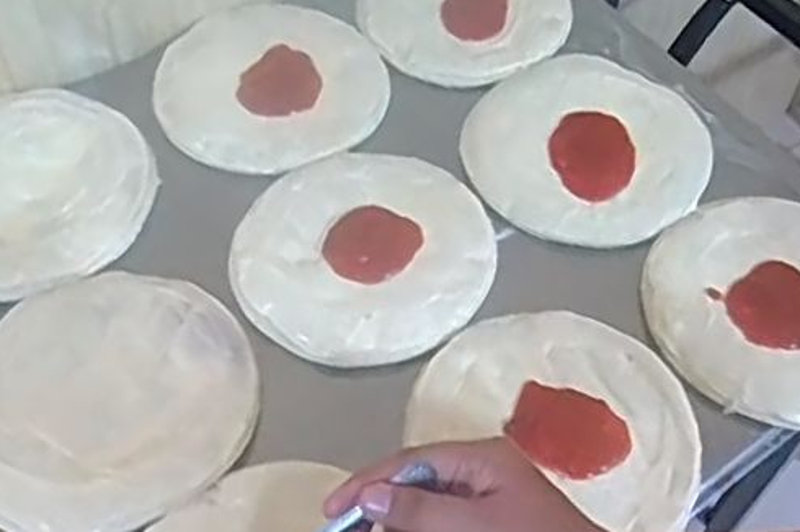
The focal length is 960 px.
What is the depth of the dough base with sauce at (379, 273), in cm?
74.7
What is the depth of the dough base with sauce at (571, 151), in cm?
81.8
